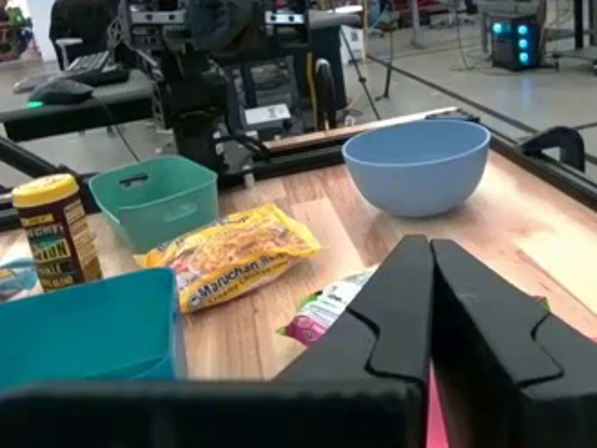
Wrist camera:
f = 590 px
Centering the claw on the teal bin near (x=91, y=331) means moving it 20.4 centimetres left and 19.3 centimetres down.
